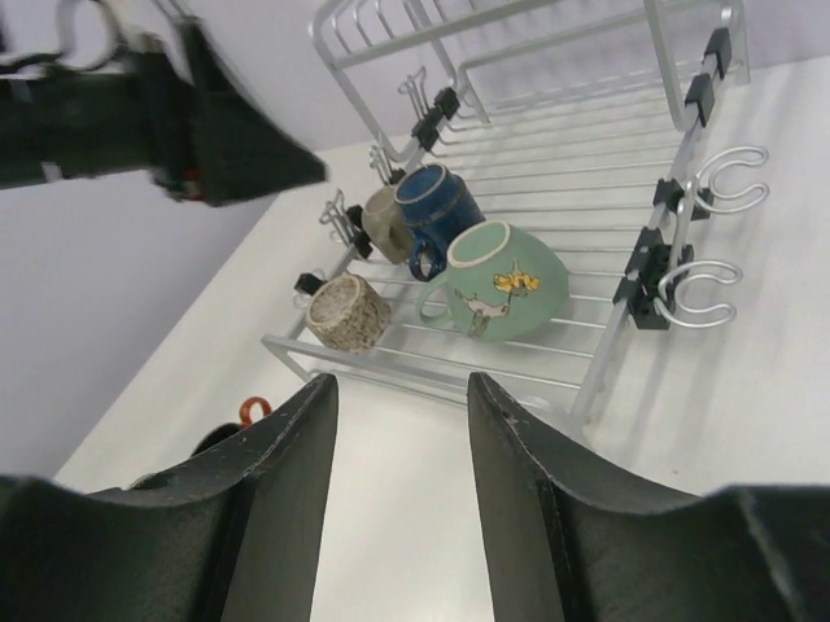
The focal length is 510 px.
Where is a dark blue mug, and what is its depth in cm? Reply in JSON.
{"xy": [438, 207], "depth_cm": 41.0}
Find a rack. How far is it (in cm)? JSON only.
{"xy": [568, 165], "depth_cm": 53.9}
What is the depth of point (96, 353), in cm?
77.4
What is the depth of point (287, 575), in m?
0.088
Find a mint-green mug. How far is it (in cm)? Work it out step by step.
Position in the image: (506, 281)
Edge pixels: (468, 335), (531, 236)
Size in the image = √((531 - 468)² + (335 - 236)²) = 117 px
Actual size ≈ 8.5 cm
Depth = focal length × actual size / size in the image = 510 × 8.5 / 117 = 37.1 cm
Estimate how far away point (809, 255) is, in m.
0.344
